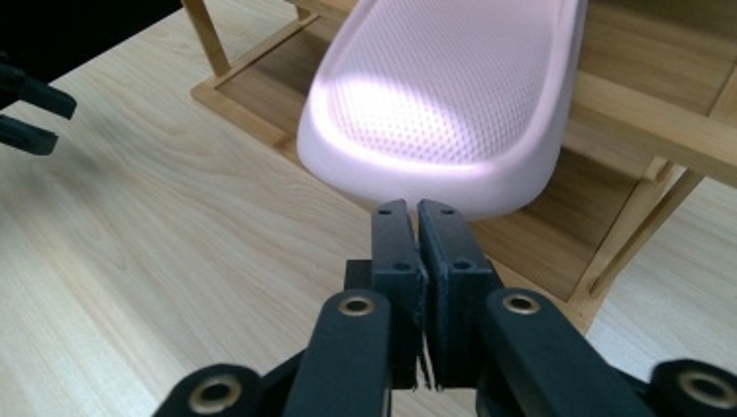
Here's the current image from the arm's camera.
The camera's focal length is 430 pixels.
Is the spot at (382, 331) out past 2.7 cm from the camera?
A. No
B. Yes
B

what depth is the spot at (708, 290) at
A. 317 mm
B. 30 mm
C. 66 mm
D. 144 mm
A

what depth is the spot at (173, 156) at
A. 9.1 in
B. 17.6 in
B

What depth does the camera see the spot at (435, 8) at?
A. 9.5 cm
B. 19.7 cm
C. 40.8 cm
B

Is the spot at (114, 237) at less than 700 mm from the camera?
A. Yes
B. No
A

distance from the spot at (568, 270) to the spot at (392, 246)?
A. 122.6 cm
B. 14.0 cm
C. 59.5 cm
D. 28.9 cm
D

